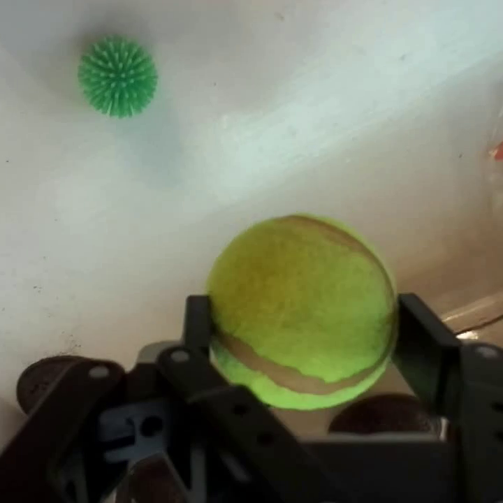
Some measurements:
Let me know the depth of the spiky green ball at (117,75). Reply in plain English.
Answer: Estimated at 24.0 centimetres.
To pick up the spiky green ball at (117,75), how wide is it across? Reply in plain English.
Answer: Best guess: 3.6 centimetres.
